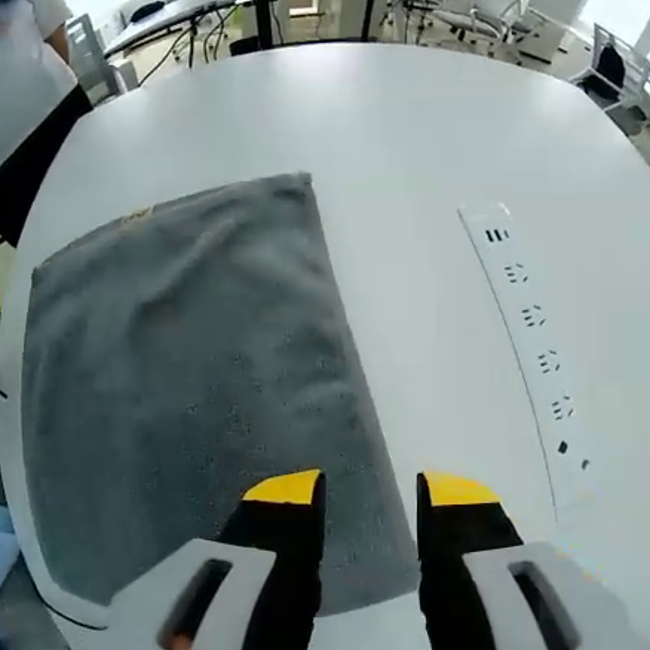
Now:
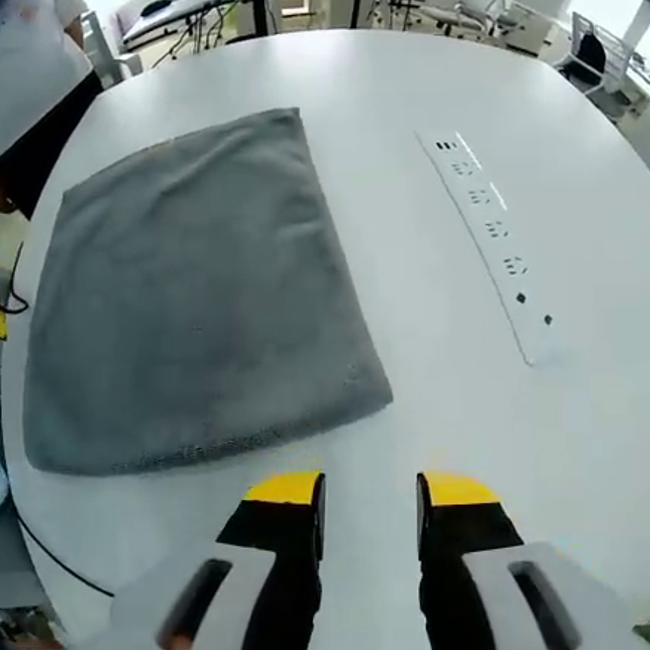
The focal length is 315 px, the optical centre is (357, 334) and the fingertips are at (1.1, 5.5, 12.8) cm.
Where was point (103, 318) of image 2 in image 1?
[94, 463]
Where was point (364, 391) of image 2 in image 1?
[391, 570]
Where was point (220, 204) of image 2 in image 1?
[213, 334]
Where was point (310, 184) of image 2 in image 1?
[334, 317]
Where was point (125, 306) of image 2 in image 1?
[116, 454]
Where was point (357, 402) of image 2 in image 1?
[382, 588]
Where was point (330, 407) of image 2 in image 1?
[352, 589]
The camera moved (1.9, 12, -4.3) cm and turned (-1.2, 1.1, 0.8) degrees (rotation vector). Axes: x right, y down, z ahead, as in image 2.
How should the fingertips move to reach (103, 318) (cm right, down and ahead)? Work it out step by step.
Match in image 1: (94, 463)
Lens distortion: too large to triangulate
Depth ~ 21.2 cm
Right of the camera ~ -22.7 cm
Down from the camera ~ -1.5 cm
Offset = (right, down, depth) - fingertips = (-22.7, -1.5, 21.2) - (1.1, 5.5, 12.8) = (-23.8, -7.0, 8.4) cm
Is that point where the fingertips would close? no
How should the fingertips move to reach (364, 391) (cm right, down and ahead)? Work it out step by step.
Match in image 1: (391, 570)
Lens distortion: too large to triangulate
Depth ~ 21.4 cm
Right of the camera = (x - centre x) * depth / focal length = (364 - 357) * 21.4 / 315 = 0.5 cm
Down from the camera = (y - centre y) * depth / focal length = (391 - 334) * 21.4 / 315 = 3.9 cm
Offset = (right, down, depth) - fingertips = (0.5, 3.9, 21.4) - (1.1, 5.5, 12.8) = (-0.6, -1.6, 8.6) cm
Is that point where the fingertips would close? no
